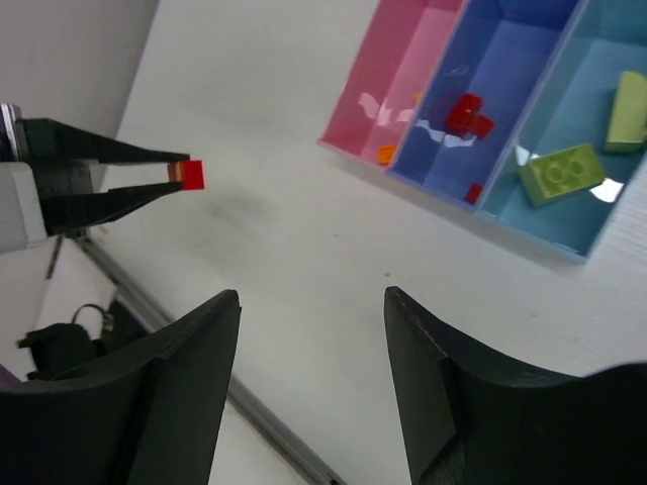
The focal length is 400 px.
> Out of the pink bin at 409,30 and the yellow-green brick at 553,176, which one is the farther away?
the pink bin
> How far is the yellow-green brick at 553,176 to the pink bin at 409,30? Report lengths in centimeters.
19.0 centimeters
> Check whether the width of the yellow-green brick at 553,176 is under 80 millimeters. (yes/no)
yes
